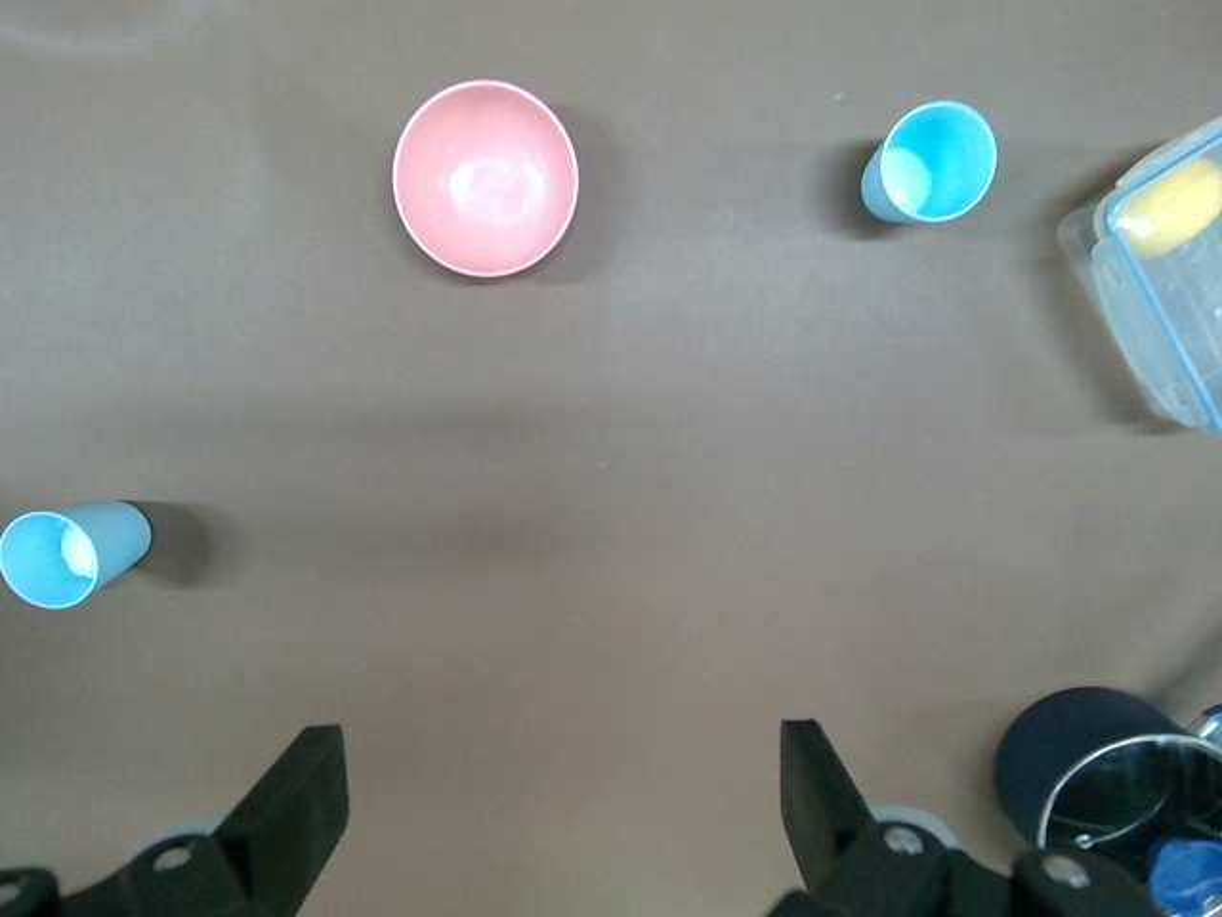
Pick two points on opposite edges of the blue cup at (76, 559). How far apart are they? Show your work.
Real size ≈ 7.3 cm
Endpoints: (68, 506), (82, 599)
Size in the image = sqrt((82 - 68)^2 + (599 - 506)^2) = 94 px
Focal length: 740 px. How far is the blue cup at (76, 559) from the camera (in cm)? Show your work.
Distance from the camera = focal length * real size / size in the image = 740 * 7.3 / 94 = 57.5 cm
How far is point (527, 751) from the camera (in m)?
0.671
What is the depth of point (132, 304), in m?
0.606
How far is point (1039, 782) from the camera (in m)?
0.585
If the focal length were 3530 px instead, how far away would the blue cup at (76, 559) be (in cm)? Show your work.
Distance from the camera = focal length * real size / size in the image = 3530 * 7.3 / 94 = 274.1 cm
